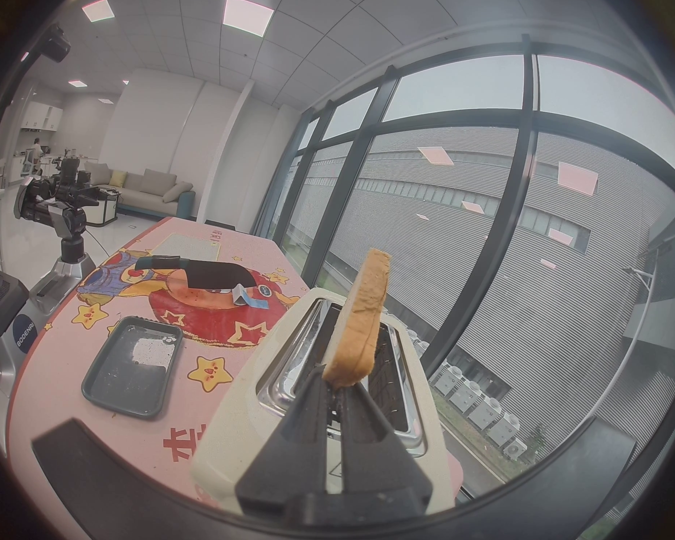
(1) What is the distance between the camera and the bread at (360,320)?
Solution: About 0.076 m from the camera.
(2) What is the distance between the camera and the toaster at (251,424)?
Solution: About 0.064 m from the camera.
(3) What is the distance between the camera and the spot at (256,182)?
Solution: About 3.340 m from the camera.
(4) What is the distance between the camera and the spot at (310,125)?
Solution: About 3.090 m from the camera.
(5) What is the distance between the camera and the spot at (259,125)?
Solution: About 2.996 m from the camera.
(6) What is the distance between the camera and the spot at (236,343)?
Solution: About 0.289 m from the camera.
